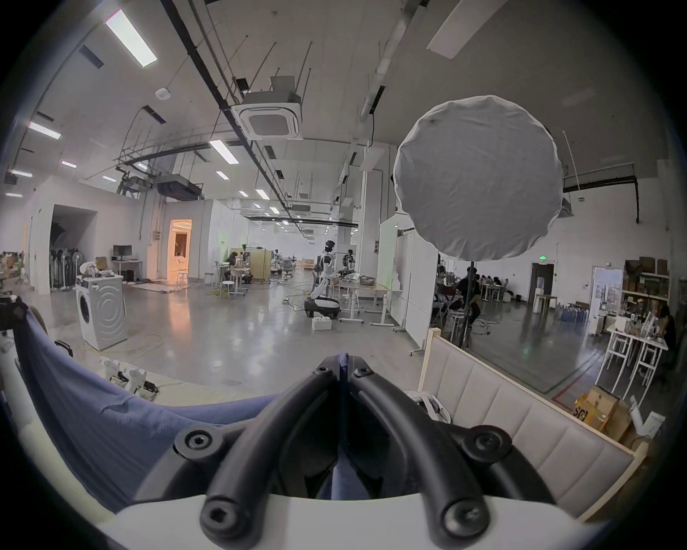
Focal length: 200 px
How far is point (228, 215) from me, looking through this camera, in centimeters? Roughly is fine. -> 646
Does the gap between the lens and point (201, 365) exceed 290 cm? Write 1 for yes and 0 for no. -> 0
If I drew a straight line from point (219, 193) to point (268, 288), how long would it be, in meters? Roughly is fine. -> 4.06
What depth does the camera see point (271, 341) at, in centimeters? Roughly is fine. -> 274
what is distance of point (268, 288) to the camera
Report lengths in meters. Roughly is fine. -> 6.40
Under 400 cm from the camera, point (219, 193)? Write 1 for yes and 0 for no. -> 0
